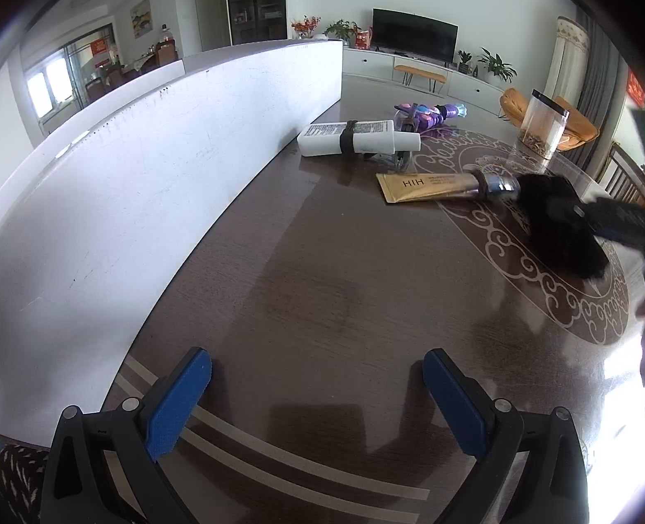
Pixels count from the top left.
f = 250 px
**Question:** Is the separation between the spot at (x=444, y=191) and the camera under 0.08 meters? Return a boolean.
**Answer:** False

**Question:** From this vantage point, how far off is the spot at (x=257, y=473)? In m, please. Number only.
**Answer:** 0.080

**Question:** Is the spot at (x=163, y=251) more than 0.3 meters from where the picture was taken? Return a boolean.
**Answer:** False

**Question:** Along the viewing direction, how far away is the spot at (x=337, y=62)? In m, please. Number only.
**Answer:** 0.279

